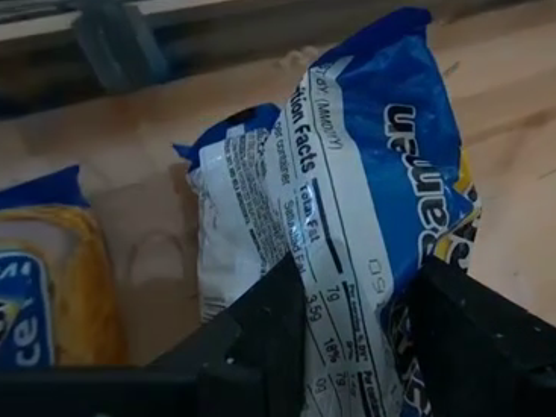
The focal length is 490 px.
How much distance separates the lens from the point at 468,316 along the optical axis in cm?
7.2

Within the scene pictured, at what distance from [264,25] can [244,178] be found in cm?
11.5

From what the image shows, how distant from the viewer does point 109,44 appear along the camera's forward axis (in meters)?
0.179

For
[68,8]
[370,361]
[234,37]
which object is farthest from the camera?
[234,37]

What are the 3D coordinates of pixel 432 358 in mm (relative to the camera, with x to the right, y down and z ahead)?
(28, 27, 88)

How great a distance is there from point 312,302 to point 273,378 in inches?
1.19

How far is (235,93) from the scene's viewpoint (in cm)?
20.7

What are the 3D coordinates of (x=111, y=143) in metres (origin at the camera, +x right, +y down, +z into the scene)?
(-0.063, -0.025, 0.192)

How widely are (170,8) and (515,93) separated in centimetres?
17.4

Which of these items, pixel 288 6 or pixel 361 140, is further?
pixel 288 6

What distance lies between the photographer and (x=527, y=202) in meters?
0.231

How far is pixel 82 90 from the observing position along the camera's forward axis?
7.46 inches

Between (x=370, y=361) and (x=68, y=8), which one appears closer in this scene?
(x=370, y=361)

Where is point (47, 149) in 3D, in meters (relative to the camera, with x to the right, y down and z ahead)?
(-0.084, -0.022, 0.187)

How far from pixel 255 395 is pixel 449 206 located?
0.192 feet

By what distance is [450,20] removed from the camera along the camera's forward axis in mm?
241

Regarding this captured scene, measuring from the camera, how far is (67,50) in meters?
0.175

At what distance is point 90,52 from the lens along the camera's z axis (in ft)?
0.584

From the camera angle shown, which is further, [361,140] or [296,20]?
[296,20]

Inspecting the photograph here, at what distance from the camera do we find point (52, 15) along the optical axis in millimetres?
168

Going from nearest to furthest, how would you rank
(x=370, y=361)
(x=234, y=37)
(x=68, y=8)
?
(x=370, y=361) < (x=68, y=8) < (x=234, y=37)

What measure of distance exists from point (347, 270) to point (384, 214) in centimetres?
1.3

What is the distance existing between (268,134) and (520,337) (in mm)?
70
